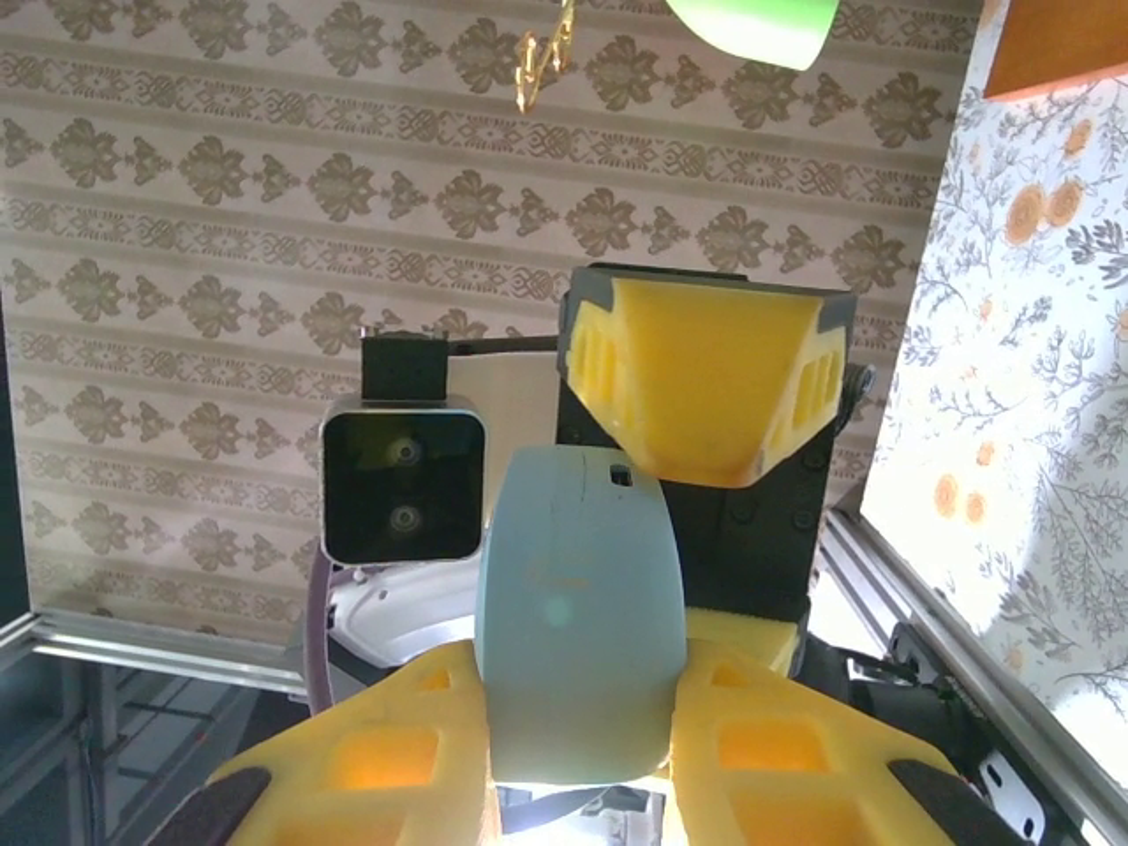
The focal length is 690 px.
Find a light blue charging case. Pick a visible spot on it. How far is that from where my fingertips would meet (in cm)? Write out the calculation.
Where the fingertips would meet: at (577, 684), depth ≈ 9.3 cm
Light blue charging case: at (582, 603), depth ≈ 8.1 cm
Ahead = object depth - fingertip depth = 8.1 - 9.3 = -1.2 cm
Right of the fingertips ≈ 0.0 cm
Down from the fingertips ≈ -1.4 cm
Distance = √(ahead² + right² + down²) = √((-1.2)² + 0.0² + (-1.4)²) = 1.8 cm
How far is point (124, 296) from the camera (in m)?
0.751
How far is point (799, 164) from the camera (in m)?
0.674
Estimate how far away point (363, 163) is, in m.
0.703
